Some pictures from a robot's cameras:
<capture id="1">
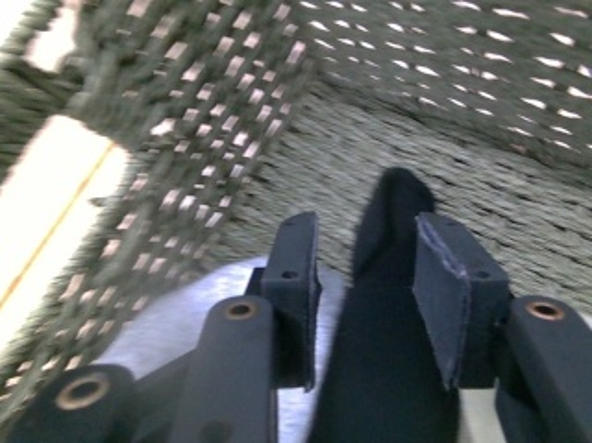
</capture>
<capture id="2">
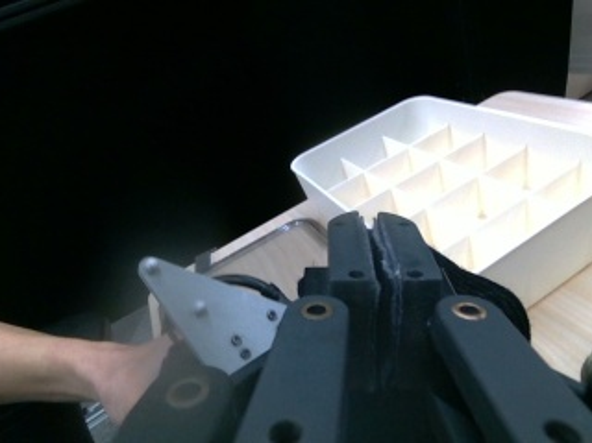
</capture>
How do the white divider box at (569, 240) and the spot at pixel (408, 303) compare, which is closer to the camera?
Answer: The spot at pixel (408, 303)
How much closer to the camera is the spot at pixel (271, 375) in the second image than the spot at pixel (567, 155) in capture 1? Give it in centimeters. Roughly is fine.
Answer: 9 centimetres
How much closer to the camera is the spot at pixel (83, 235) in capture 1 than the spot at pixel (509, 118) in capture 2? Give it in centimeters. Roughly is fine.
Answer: 24 centimetres
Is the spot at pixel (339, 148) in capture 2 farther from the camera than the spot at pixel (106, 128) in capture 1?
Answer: Yes
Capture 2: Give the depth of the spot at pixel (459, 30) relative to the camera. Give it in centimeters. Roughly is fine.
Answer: 134 centimetres
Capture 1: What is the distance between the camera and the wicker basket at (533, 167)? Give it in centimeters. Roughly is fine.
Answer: 15 centimetres
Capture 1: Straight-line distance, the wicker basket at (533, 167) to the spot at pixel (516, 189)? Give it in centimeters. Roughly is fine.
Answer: 1 centimetre
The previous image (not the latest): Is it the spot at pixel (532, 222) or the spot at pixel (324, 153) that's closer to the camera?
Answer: The spot at pixel (532, 222)
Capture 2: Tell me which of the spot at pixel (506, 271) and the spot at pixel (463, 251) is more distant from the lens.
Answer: The spot at pixel (463, 251)
